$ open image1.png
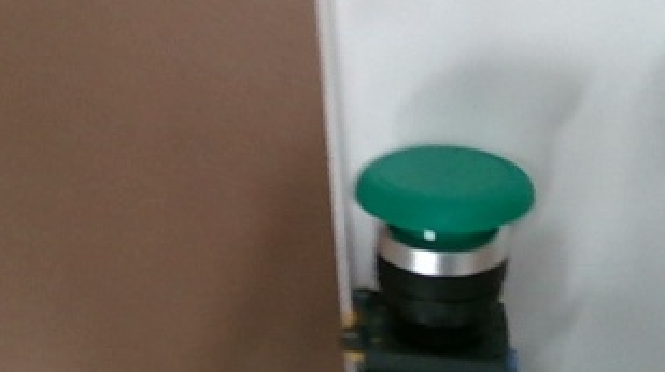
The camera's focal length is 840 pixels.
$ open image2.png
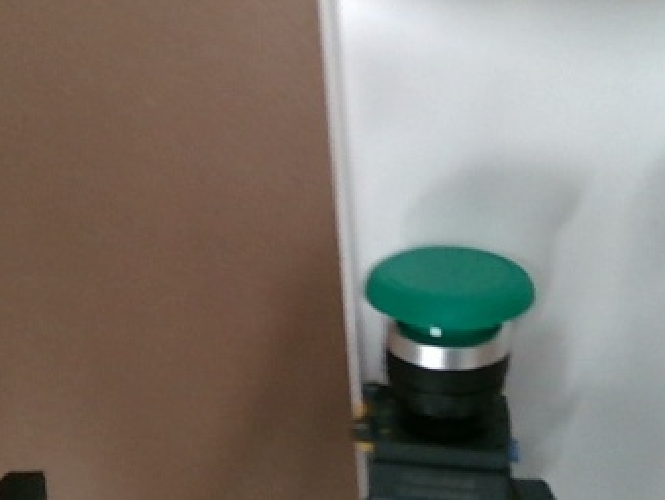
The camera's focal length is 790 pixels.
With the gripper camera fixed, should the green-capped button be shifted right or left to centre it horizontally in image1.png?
Left
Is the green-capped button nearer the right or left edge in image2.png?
Right
